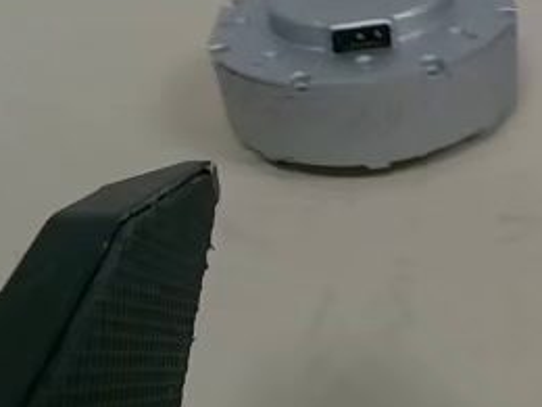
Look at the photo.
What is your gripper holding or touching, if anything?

Nothing that can be seen.

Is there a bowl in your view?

No, there isn't a bowl in view.

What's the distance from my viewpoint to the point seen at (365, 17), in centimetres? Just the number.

20.7

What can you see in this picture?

A round grey housing with screws around its rim and a small dark connector sits on a pale surface, with a dark, ridged gripper finger at the lower left.

